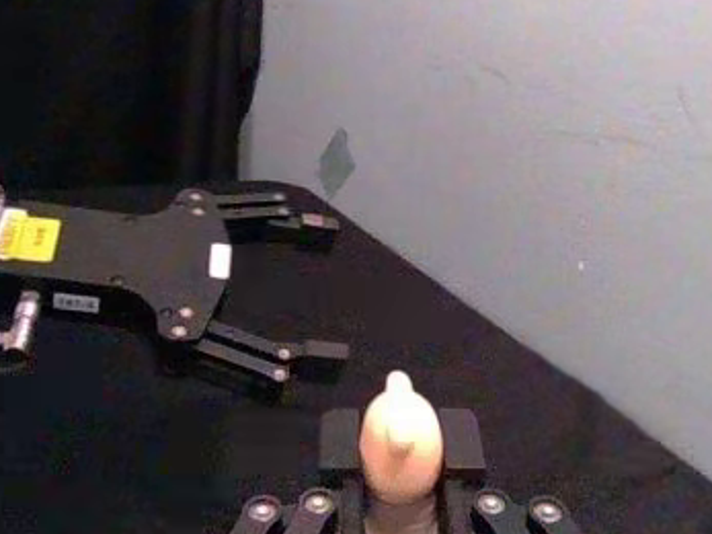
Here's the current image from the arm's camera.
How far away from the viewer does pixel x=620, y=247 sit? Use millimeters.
516 mm.

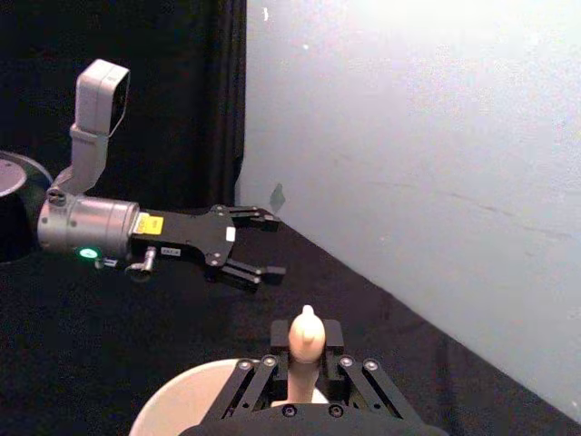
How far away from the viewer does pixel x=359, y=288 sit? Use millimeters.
557 mm.

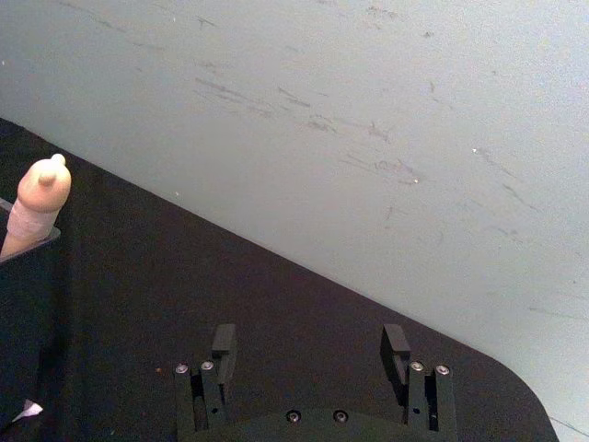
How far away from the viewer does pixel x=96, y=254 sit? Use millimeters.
343 mm.

